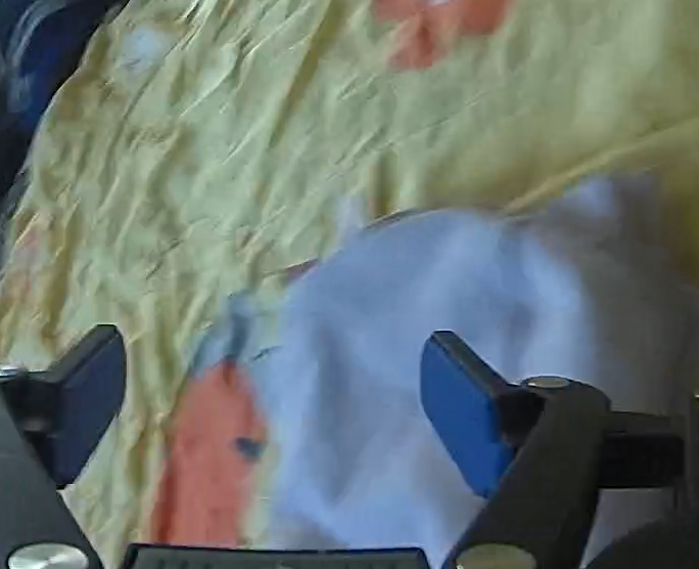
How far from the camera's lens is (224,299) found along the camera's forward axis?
377 mm

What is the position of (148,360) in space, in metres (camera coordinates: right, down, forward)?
(-0.115, 0.046, 0.431)

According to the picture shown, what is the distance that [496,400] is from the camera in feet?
0.335

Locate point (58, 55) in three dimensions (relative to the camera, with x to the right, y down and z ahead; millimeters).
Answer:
(-321, -248, 771)

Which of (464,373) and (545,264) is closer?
(464,373)

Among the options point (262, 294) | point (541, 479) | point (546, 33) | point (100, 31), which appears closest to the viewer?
point (541, 479)

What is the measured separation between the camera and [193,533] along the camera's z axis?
343 mm

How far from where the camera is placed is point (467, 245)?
23.3 centimetres

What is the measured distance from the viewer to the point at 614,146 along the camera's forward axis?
211 millimetres

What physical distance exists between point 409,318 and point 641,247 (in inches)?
3.39

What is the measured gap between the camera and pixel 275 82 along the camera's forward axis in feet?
1.295

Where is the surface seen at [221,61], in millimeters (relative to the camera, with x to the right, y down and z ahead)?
(-81, -140, 464)

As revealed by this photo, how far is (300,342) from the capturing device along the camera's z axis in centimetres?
28.0

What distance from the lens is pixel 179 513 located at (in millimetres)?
357

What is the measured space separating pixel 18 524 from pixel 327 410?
20.3cm

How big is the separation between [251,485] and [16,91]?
2.360 ft

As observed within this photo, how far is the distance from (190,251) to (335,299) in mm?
180

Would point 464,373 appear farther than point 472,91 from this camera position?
No

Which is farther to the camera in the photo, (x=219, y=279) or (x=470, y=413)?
(x=219, y=279)

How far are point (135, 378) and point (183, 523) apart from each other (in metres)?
0.113

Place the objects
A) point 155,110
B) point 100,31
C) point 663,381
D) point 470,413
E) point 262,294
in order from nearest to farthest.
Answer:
point 470,413 < point 663,381 < point 262,294 < point 155,110 < point 100,31

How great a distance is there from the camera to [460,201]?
0.854 ft

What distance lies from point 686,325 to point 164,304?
0.321m
